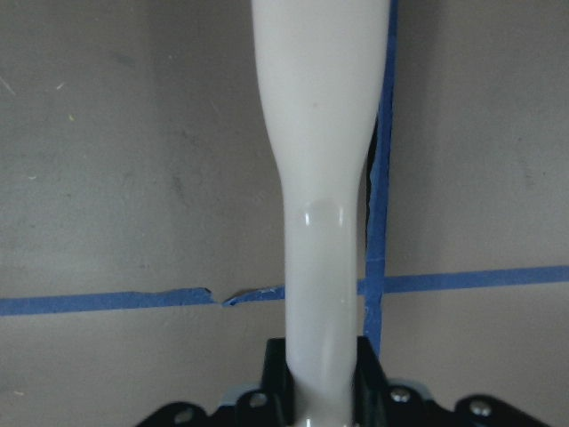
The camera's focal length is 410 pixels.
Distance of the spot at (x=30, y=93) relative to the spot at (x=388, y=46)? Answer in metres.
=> About 0.149 m
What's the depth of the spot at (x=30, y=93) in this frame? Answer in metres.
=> About 0.171 m
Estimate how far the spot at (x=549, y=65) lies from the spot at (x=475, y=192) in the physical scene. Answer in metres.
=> About 0.062 m
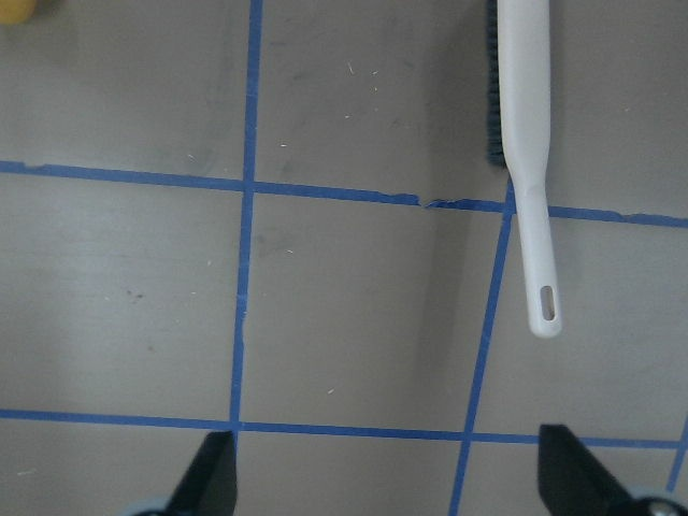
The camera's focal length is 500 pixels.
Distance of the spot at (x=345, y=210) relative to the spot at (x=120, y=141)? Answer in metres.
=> About 0.201 m
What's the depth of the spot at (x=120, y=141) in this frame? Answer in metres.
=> About 0.424 m
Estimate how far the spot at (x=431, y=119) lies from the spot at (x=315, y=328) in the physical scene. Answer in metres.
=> About 0.218 m
